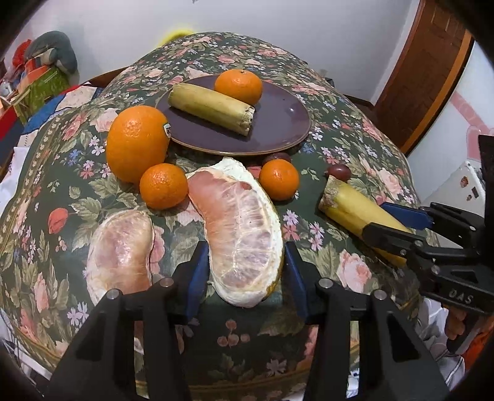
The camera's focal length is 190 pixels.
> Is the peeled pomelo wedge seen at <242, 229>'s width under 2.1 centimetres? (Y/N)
N.
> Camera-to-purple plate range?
22.6 centimetres.
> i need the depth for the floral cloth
8.3 centimetres.
